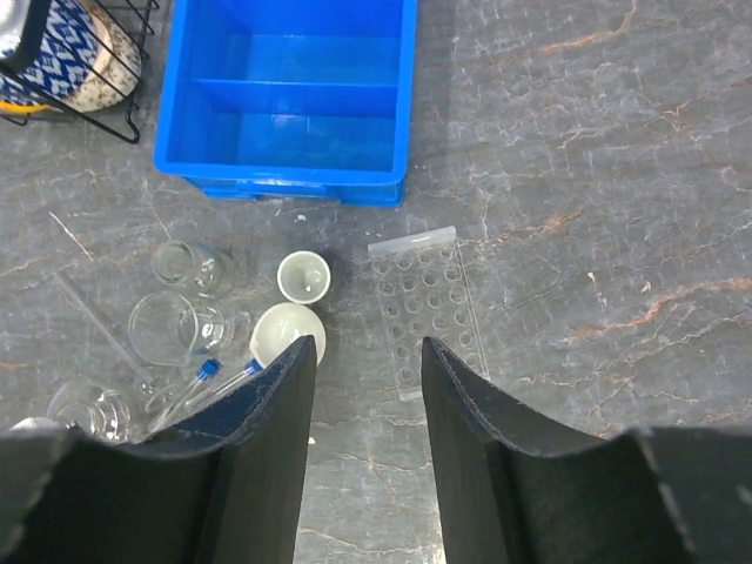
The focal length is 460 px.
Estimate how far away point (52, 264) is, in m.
0.446
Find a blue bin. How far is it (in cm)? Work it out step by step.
Location: (288, 93)
Opposite edges: (163, 92), (410, 103)
Size in pixels = √((410 - 163)² + (103 - 92)²) = 247 px
Real size ≈ 19.8 cm
Distance from the camera = focal length × real size / size in pixels = 460 × 19.8 / 247 = 36.9 cm
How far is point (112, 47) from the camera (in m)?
0.415
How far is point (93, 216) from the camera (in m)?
0.449
